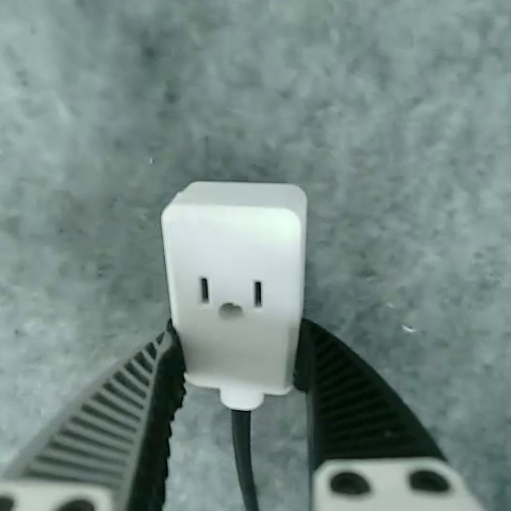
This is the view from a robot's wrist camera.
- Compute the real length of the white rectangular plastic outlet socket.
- Approximately 53 millimeters
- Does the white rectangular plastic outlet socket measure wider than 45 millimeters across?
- No
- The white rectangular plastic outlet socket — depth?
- Approximately 97 millimeters
